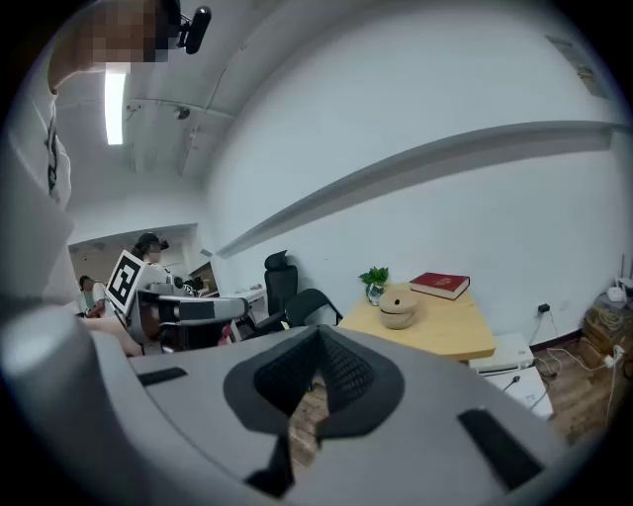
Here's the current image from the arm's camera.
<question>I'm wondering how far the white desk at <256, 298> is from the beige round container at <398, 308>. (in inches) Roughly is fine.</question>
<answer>66</answer>
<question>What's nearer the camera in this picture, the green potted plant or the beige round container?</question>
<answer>beige round container</answer>
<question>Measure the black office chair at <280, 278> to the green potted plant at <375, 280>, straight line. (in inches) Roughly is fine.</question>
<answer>34</answer>
